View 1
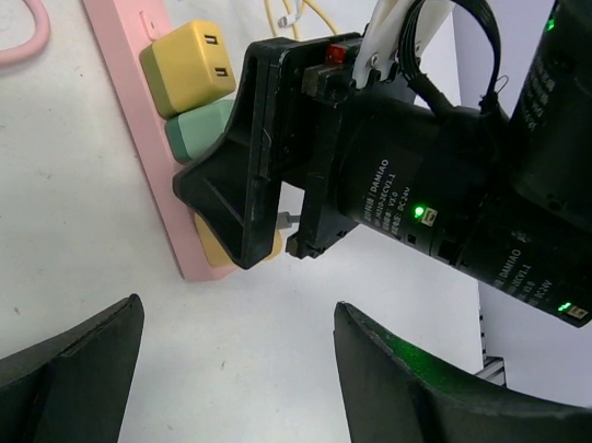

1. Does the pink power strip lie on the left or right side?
left
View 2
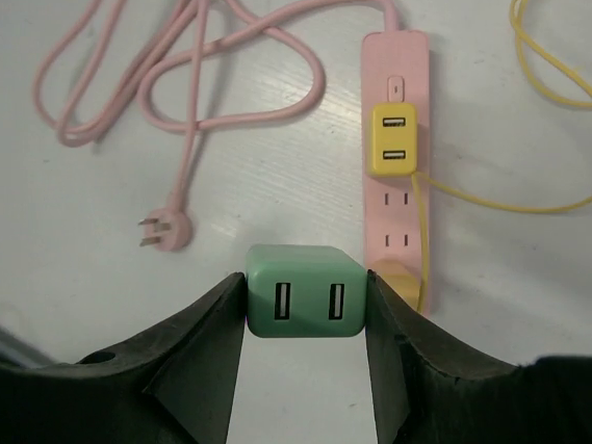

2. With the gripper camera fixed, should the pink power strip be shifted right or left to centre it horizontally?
left
